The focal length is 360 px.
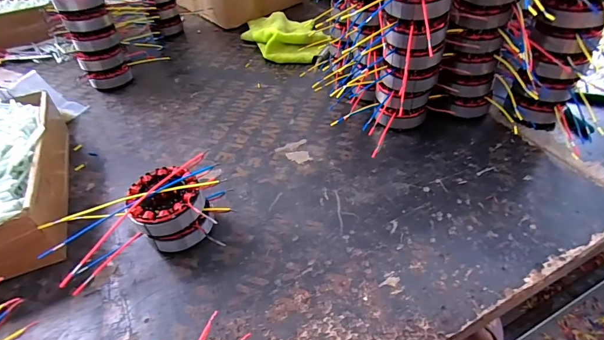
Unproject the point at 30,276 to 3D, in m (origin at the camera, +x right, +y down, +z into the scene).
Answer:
(-0.333, 0.130, 0.437)

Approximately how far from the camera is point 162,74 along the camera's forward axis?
822mm

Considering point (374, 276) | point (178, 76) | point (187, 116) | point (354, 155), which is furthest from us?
point (178, 76)

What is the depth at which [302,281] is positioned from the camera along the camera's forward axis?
41.2 centimetres

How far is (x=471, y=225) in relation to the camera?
1.495 ft

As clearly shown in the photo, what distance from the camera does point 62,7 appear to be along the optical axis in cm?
66.0

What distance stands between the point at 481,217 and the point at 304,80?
17.56 inches

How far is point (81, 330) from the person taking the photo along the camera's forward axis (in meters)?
0.382

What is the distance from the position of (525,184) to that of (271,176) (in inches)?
14.35

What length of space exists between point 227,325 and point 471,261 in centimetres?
28.7

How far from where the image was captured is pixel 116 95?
75.3 cm

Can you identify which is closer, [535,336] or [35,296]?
[35,296]

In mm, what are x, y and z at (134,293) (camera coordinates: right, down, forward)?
(-193, 142, 412)

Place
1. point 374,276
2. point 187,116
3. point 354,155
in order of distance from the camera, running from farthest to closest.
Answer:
point 187,116 → point 354,155 → point 374,276

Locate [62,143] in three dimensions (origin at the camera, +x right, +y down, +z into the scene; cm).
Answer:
(-39.7, -4.3, 59.1)

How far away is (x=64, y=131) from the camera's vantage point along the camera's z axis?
24.51 inches

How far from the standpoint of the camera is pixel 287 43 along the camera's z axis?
0.809 meters

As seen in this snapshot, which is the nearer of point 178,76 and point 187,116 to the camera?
point 187,116

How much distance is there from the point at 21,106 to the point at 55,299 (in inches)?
12.88

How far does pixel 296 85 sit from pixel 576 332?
89.9 cm

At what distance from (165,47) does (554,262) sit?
0.918 metres

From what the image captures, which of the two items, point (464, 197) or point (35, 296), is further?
point (464, 197)

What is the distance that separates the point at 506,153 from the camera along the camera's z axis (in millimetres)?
550
